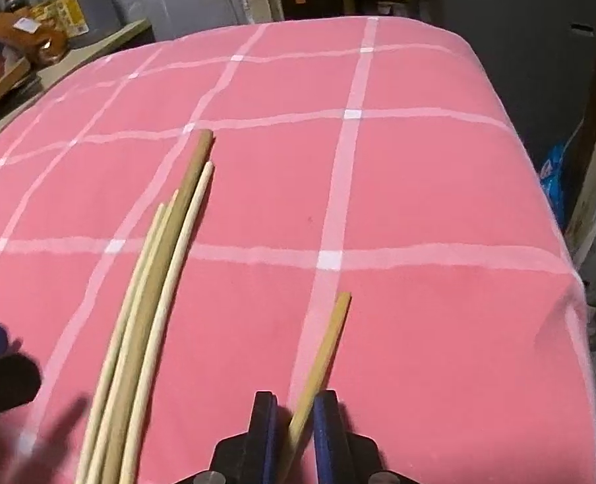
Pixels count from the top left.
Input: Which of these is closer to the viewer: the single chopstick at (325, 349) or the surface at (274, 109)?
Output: It's the single chopstick at (325, 349).
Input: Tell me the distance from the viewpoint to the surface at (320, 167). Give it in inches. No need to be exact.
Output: Looks like 8 inches.
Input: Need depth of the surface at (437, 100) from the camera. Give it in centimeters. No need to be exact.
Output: 23 centimeters.
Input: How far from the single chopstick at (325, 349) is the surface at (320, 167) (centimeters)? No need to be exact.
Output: Best guess: 10 centimeters.
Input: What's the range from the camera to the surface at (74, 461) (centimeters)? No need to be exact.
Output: 12 centimeters or so.
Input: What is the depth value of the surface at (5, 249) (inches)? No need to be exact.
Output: Depth: 8 inches.
